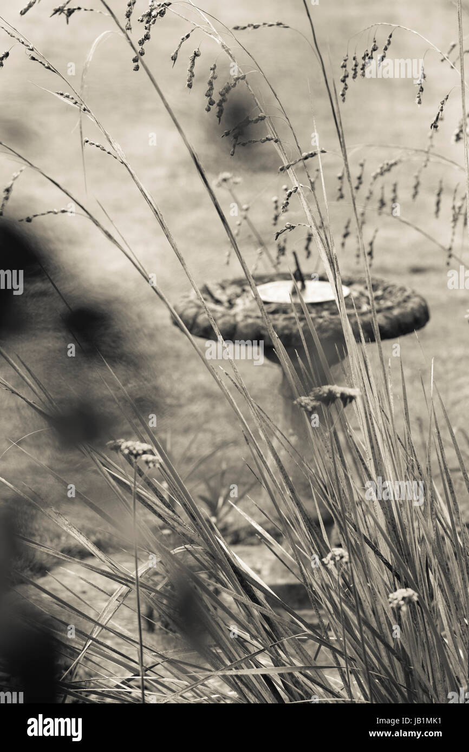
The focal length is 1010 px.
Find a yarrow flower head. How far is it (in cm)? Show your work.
Pixel: (326, 397)
Endpoints: (293, 403), (359, 390)
Span in pixels = sqrt((359 - 293)**2 + (403 - 390)**2) = 67 px
True span ~ 7.5 cm
Distance = focal length * true span / span in pixels = 1010 * 7.5 / 67 = 113.1 cm
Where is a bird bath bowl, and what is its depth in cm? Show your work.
Pixel: (283, 320)
Endpoints: (183, 323), (428, 318)
Span in pixels = sqrt((428 - 183)**2 + (323 - 318)**2) = 245 px
True span ~ 46.1 cm
Distance = focal length * true span / span in pixels = 1010 * 46.1 / 245 = 190.0 cm
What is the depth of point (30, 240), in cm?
105.1
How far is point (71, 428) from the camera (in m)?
1.03
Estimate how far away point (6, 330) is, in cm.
104.4
